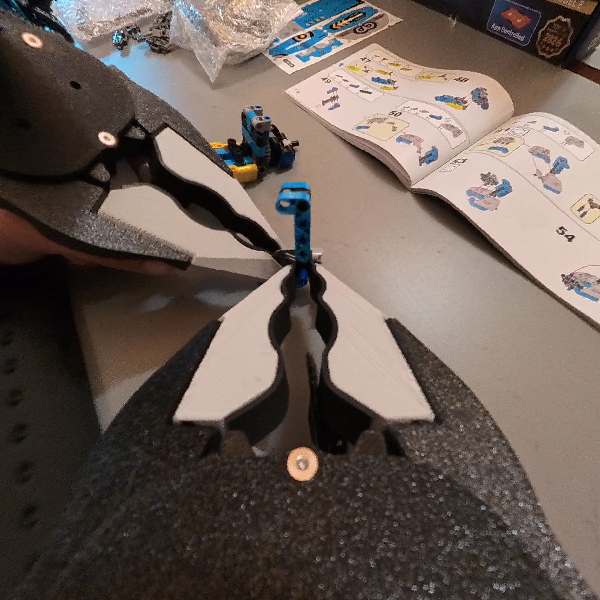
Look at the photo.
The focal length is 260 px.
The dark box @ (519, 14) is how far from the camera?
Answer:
25.6 cm
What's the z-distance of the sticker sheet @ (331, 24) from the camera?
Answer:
33.0 cm
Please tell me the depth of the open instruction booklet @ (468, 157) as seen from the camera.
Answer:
20.9 cm
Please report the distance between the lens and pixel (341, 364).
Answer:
7.8 cm
